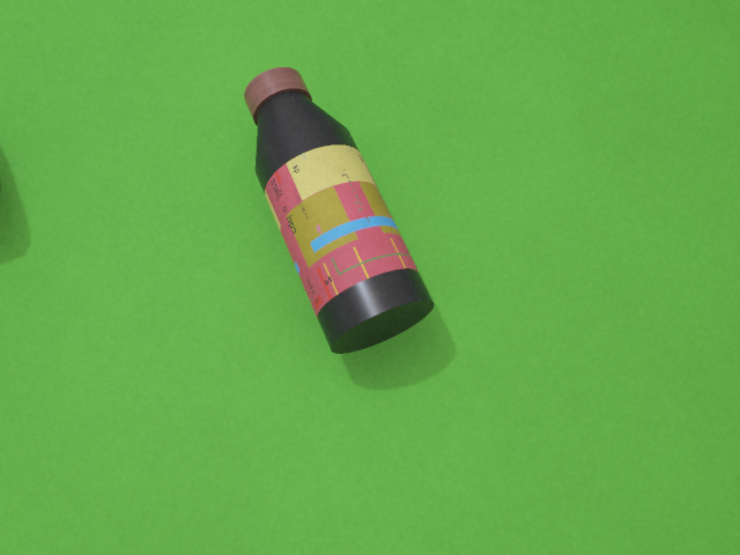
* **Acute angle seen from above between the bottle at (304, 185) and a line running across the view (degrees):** 66 deg
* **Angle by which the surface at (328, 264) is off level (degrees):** 30 deg
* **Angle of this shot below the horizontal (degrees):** 70 deg
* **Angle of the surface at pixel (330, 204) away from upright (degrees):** 86 deg
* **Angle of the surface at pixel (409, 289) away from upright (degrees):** 54 deg
